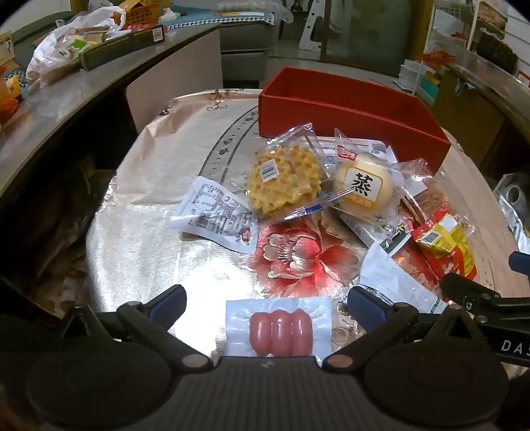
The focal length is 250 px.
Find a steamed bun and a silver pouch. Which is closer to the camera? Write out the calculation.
Steamed bun: at (362, 184), depth ~ 21.2 cm
Silver pouch: at (215, 215), depth ~ 24.1 cm
Compare the depths: 21.2 < 24.1
Closer to the camera: steamed bun
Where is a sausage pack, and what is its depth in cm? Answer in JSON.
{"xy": [280, 326], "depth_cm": 19.4}
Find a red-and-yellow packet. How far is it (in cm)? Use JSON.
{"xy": [444, 241], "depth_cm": 22.1}
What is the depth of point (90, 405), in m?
0.03
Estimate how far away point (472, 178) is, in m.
0.34
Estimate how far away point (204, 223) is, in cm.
24.2
